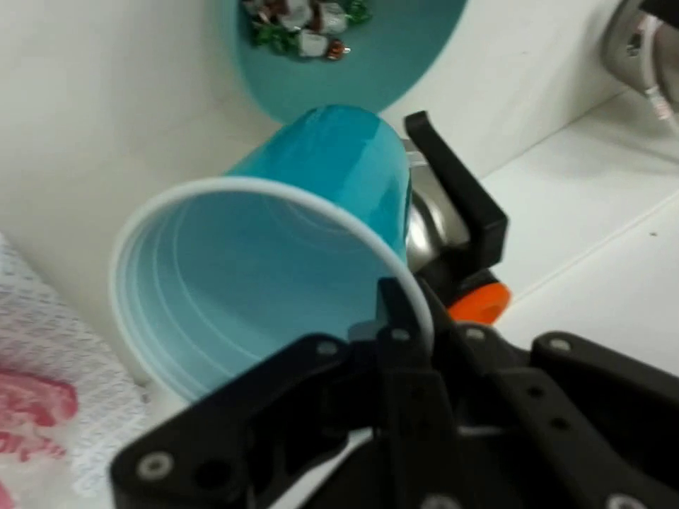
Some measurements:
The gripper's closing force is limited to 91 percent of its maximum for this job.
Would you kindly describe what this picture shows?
A black gripper is at a tilted blue cup over a white surface, with a teal bowl of wrapped candies, metal items and a patterned package with red on it nearby.

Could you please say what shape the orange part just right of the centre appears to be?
The orange part looks like a rounded oval.

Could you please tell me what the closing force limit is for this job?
The closing force limit is 91 percent of the maximum.

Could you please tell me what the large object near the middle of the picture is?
It is a light-blue plastic cup.

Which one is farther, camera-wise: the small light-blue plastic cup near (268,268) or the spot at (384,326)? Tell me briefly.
The small light-blue plastic cup near (268,268) is the farther one.

